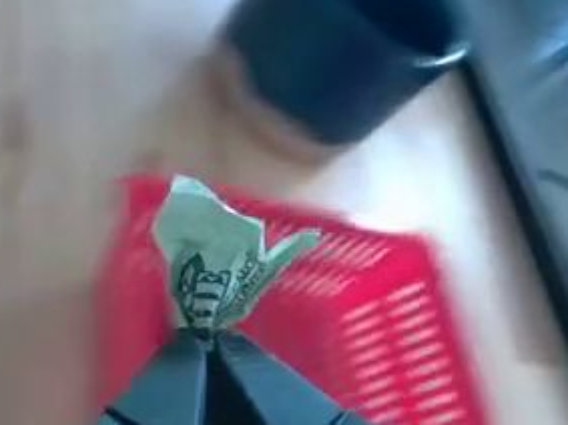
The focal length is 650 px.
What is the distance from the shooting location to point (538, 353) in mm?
415

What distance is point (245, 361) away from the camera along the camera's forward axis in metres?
0.091

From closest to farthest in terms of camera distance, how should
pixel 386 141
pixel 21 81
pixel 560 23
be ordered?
pixel 21 81, pixel 386 141, pixel 560 23

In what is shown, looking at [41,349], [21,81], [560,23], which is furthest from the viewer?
[560,23]

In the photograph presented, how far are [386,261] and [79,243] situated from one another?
135mm

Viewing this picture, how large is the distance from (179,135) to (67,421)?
0.156m

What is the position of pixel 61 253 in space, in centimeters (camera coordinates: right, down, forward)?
(-8.8, 1.6, 24.9)

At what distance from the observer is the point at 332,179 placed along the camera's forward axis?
380mm

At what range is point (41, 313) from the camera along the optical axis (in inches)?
9.09

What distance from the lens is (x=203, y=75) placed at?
14.07 inches

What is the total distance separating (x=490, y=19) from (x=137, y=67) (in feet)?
9.607

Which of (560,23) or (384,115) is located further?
(560,23)

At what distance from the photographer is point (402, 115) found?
1.514 ft

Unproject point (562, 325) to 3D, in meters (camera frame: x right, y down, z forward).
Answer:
(0.169, 0.071, 0.439)

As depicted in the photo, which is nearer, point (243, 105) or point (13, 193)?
point (13, 193)

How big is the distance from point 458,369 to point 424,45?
17.6 centimetres

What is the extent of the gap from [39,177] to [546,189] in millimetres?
359

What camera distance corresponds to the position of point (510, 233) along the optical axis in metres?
0.466

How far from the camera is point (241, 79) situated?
34.1 centimetres

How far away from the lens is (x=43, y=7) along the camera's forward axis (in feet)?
1.018

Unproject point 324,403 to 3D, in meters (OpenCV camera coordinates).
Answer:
(0.004, 0.023, 0.078)

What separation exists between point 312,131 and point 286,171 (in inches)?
1.06

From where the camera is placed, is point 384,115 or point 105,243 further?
point 384,115
